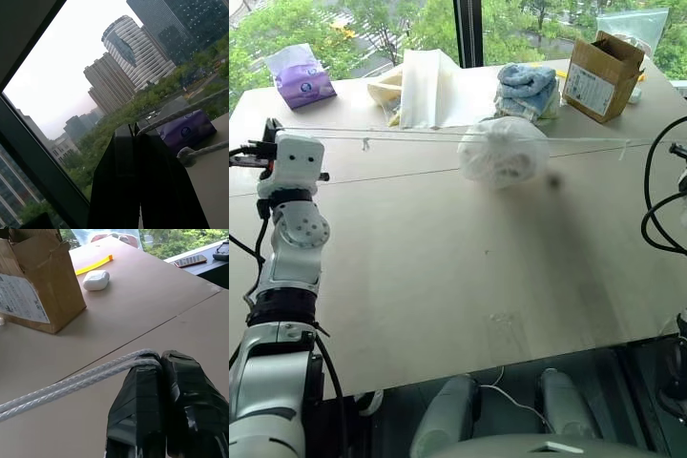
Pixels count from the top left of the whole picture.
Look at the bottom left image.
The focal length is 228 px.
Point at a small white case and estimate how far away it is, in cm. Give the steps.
Location: (95, 280)
Edge pixels: (83, 280), (109, 280)
Size in the image = 109 - 83 = 26 px
Real size ≈ 4.9 cm
Distance from the camera = focal length × real size / size in the image = 228 × 4.9 / 26 = 43.0 cm
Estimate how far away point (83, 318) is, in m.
0.362
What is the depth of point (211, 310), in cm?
31.6
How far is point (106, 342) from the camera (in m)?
0.304
